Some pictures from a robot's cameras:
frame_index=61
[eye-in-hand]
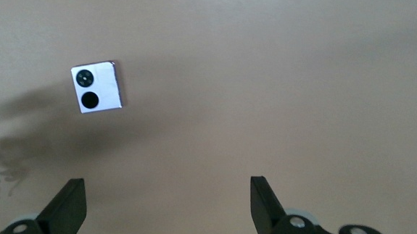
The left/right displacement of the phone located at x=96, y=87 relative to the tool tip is 14.1 centimetres to the left.
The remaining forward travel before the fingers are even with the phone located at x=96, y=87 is 32.5 centimetres.
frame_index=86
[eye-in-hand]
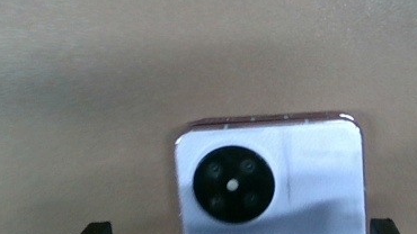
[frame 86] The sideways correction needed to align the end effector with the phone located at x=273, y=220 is 1.2 centimetres to the right.
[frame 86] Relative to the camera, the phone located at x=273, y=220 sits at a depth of 16.5 centimetres.
